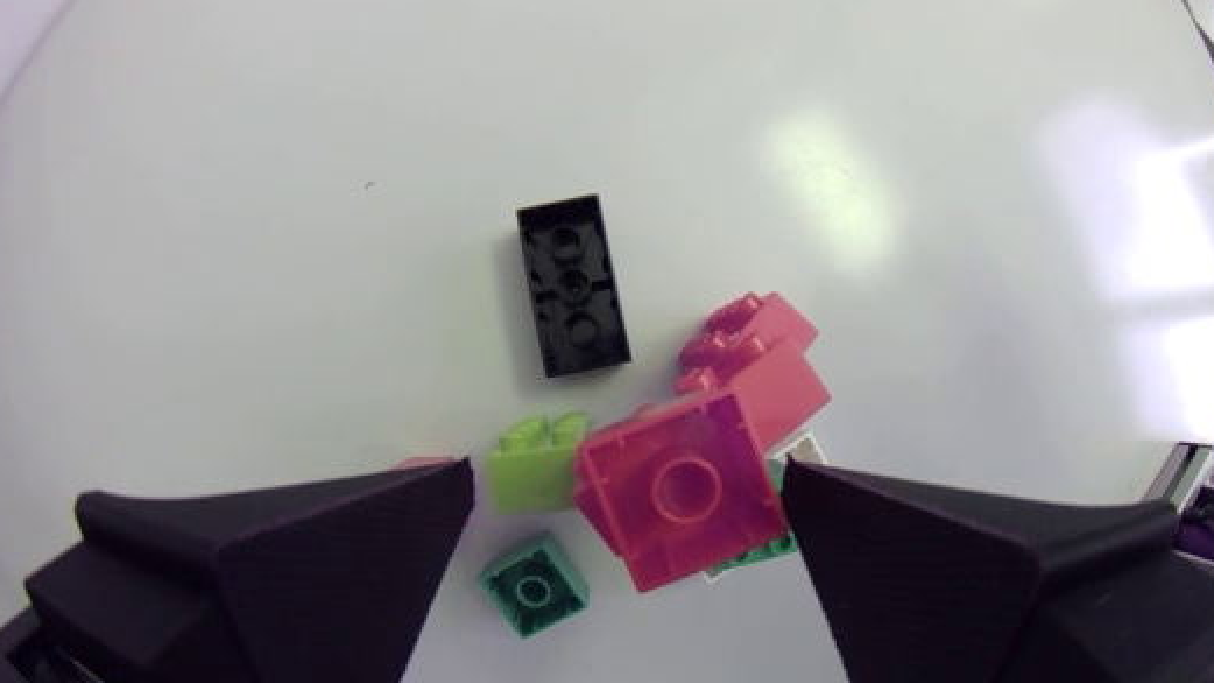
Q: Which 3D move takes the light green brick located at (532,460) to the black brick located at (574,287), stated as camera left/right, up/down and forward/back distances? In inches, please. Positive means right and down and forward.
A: (0.3, -2.1, 1.9)
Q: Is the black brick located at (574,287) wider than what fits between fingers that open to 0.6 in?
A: Yes.
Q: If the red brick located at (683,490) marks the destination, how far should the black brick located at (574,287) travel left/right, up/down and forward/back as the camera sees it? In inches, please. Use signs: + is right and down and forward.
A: (1.2, 1.8, -3.8)
